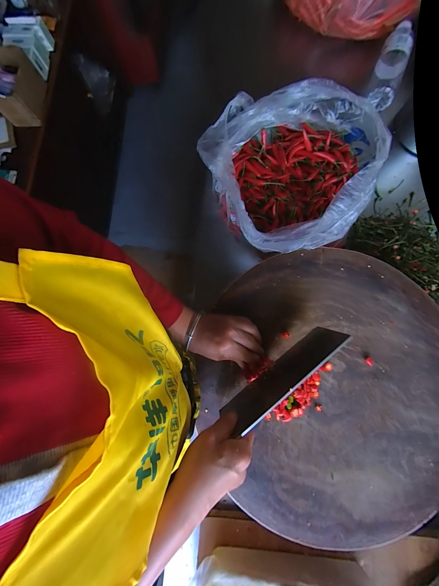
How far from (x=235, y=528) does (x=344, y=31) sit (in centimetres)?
110.7

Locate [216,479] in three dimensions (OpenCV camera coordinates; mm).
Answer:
(-4, 199, 250)

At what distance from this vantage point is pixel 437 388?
0.387 m

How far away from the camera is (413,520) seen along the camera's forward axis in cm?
35.5

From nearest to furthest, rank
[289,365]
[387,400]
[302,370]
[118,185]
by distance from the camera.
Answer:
[302,370]
[289,365]
[387,400]
[118,185]

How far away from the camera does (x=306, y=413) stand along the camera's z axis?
38.9 cm

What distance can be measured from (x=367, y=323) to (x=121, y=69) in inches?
68.13

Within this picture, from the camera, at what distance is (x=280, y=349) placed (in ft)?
1.330

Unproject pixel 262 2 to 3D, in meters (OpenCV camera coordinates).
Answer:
(0.188, -1.274, 1.029)

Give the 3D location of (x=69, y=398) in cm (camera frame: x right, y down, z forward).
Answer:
(-9.3, 6.6, 14.5)

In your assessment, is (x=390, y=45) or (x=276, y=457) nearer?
(x=276, y=457)

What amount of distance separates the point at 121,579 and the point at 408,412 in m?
0.438

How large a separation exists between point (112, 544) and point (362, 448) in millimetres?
383

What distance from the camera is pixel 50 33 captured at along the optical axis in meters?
0.777

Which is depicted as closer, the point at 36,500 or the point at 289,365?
the point at 36,500

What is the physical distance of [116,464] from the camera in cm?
16.1

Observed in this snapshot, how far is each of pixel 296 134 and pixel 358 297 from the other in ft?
1.212

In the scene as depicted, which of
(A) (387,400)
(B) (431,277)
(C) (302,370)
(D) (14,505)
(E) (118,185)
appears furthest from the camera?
(E) (118,185)

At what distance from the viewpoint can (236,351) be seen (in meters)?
0.347

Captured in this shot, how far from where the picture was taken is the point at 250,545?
402 millimetres

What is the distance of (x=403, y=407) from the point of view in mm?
385

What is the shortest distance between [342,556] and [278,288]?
1.559 feet

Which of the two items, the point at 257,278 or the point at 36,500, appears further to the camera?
the point at 257,278
